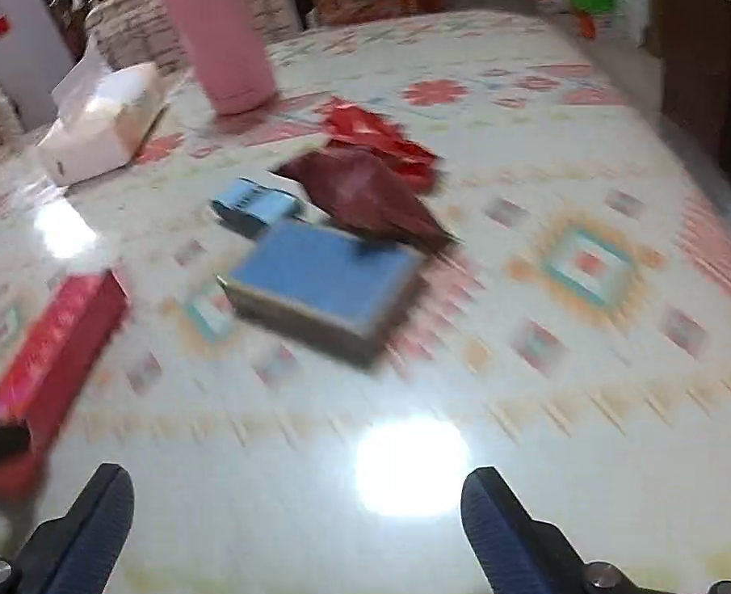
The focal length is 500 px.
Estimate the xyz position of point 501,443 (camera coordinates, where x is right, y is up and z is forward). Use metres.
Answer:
(0.051, -0.053, 0.174)

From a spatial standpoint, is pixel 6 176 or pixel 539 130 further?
pixel 6 176

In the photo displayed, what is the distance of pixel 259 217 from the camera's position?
26.8 cm

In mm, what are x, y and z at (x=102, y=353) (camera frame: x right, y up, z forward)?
(-145, -30, 245)

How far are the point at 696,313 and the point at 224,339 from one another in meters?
0.228

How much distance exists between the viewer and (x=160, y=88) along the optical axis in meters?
0.468

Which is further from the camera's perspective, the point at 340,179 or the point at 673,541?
the point at 340,179

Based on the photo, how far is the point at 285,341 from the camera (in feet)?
0.742

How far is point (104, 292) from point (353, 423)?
0.161 meters

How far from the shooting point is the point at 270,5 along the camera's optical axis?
2.507 feet

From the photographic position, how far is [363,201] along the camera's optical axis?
0.223m

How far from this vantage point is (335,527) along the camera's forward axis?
6.38 inches

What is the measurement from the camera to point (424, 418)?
0.613ft

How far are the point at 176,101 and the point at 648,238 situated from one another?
0.483 m

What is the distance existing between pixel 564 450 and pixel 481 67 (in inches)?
13.71

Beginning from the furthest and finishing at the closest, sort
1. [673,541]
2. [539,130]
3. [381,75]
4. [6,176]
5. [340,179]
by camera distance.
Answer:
[6,176] → [381,75] → [539,130] → [340,179] → [673,541]

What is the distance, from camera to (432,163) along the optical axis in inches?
11.28

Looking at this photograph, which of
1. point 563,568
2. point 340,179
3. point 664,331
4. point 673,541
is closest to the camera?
point 563,568

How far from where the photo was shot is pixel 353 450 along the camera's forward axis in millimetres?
182

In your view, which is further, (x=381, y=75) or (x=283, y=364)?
(x=381, y=75)

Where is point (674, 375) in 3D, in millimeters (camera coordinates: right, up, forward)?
(130, -29, 176)

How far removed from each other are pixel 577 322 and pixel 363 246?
10.4 centimetres

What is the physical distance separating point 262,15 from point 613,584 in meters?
0.925
